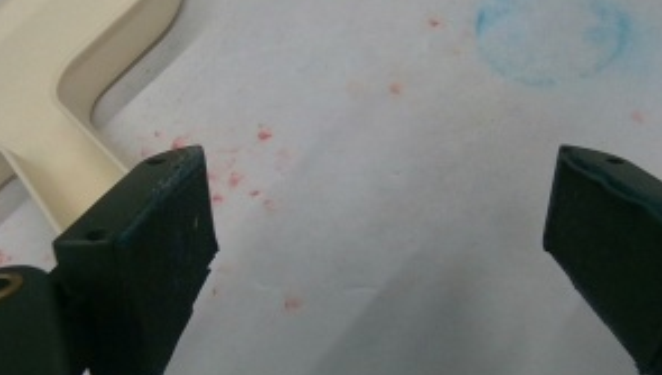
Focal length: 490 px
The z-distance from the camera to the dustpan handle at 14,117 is 0.201 meters.
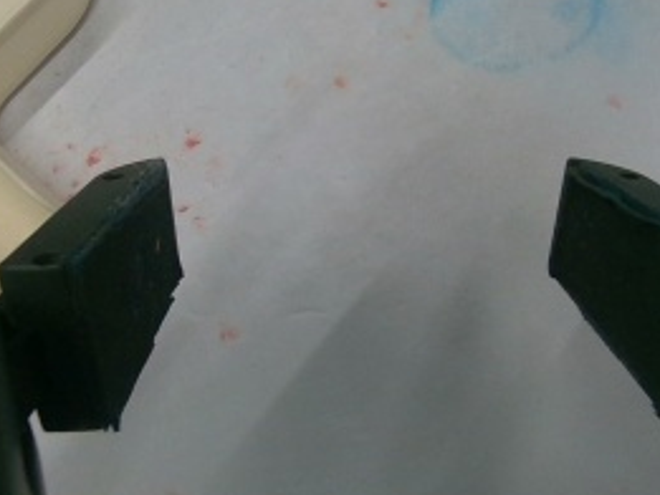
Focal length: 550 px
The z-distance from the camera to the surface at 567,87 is 0.135 meters.
